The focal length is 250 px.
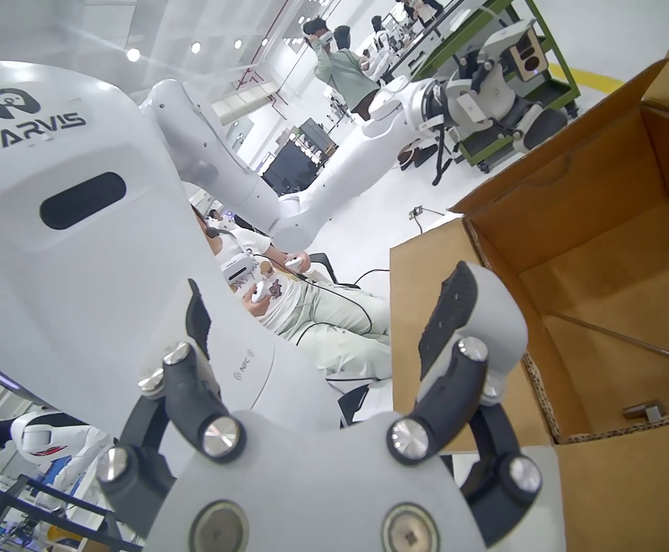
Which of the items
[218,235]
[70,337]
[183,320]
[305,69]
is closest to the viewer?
[183,320]

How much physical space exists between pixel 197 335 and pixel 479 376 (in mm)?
94

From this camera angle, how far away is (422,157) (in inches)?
99.94

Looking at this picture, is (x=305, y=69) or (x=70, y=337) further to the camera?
(x=305, y=69)

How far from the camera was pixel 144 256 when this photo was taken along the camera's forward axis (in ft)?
0.75

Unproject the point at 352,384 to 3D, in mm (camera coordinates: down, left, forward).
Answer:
(427, -102, 897)

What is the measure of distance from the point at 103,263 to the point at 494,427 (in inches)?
10.62

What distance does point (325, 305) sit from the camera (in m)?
0.99

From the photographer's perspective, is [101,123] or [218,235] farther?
[218,235]

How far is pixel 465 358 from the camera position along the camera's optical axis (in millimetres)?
69

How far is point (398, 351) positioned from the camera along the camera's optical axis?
0.946 feet

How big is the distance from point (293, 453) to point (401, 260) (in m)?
0.37

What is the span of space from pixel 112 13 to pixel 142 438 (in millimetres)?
4814

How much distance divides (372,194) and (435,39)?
176.2cm

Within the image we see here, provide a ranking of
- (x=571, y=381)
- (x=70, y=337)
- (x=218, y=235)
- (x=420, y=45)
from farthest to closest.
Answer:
(x=420, y=45)
(x=218, y=235)
(x=571, y=381)
(x=70, y=337)

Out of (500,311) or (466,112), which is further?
(466,112)

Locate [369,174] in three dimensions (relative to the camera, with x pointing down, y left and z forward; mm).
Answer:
(-174, -85, 461)

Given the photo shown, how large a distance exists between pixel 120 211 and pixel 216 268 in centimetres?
13.2

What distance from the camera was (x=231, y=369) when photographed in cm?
28.7

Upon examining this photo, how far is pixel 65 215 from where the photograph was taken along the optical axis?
17.6 cm

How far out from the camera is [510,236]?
1.217 feet

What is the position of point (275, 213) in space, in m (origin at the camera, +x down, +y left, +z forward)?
(-0.115, 0.102, 0.525)

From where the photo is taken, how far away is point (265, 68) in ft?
17.78
